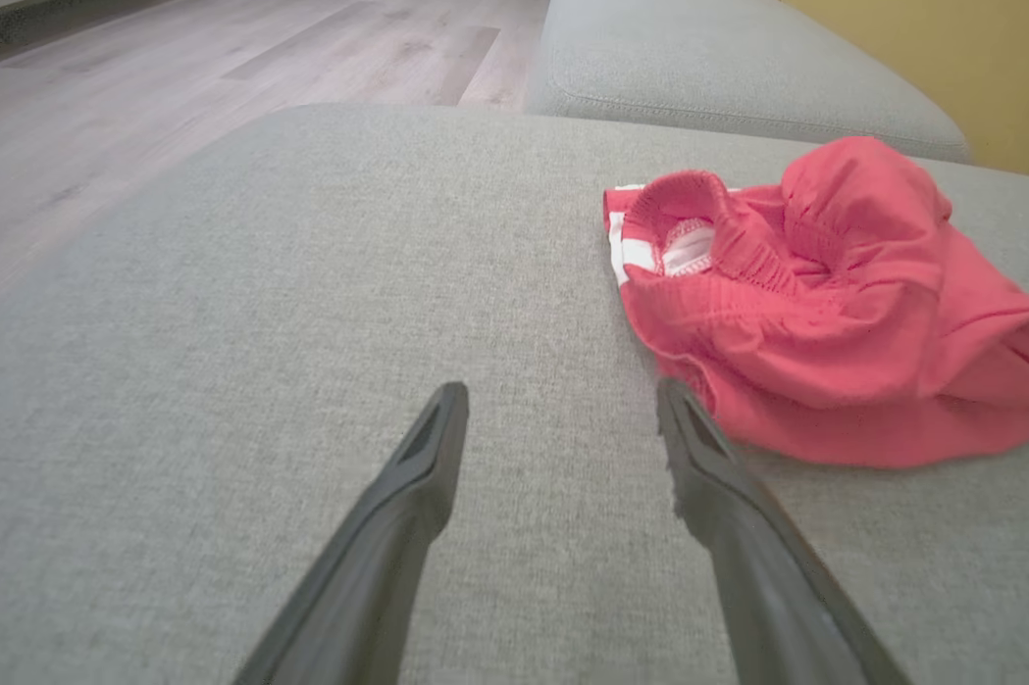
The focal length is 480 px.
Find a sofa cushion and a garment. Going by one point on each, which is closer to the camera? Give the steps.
Sofa cushion: pixel (689, 54), depth ≈ 58.5 cm
Garment: pixel (862, 353), depth ≈ 13.4 cm
Compare the depths: 13.4 < 58.5
Closer to the camera: garment
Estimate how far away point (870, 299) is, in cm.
13.7
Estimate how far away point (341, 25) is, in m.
1.87
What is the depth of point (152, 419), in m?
0.16
